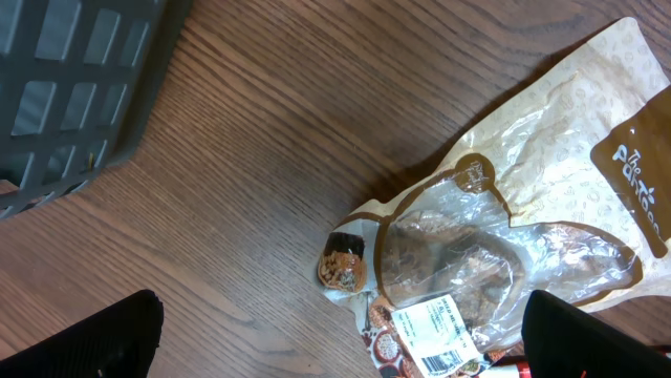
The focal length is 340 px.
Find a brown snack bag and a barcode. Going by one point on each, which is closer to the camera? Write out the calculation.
Brown snack bag: pixel (537, 213), depth ≈ 18.4 cm
Barcode: pixel (441, 361), depth ≈ 20.9 cm
Depths: 18.4 < 20.9
Answer: brown snack bag
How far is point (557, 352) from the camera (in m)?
0.08
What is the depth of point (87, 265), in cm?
28.7
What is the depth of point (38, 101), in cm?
14.3
